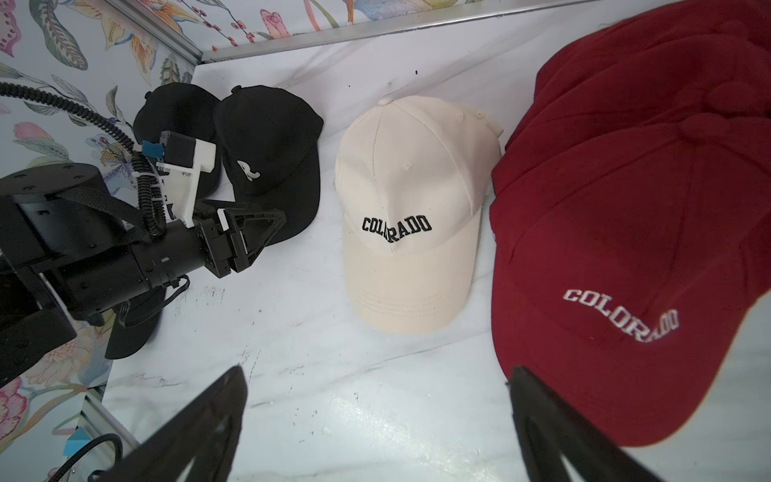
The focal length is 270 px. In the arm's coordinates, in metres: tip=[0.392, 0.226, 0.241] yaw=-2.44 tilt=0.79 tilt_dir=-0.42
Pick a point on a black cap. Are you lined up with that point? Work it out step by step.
Black cap: pixel (269, 126)
Where the gripper would land if it went straight down: (460, 327)
Error right in the picture ≈ -0.239 m
Error up in the picture ≈ 0.249 m
Picture right, in the arm's axes = (cos(yaw), sin(yaw)) = (cos(-2.44), sin(-2.44)) = (-0.764, -0.645)
Picture up, in the arm's axes = (-sin(yaw), cos(yaw)) = (0.645, -0.764)
Move = error right × picture right + error up × picture up = -0.239 × (-0.764, -0.645) + 0.249 × (0.645, -0.764) = (0.343, -0.036) m
Goal = tip + move = (0.392, 0.226) + (0.343, -0.036) = (0.735, 0.190) m
Length of the move = √(0.343² + (-0.036)²) = 0.345 m
Lined up (within 0.02 m)? 0.345 ≥ 0.02, so no
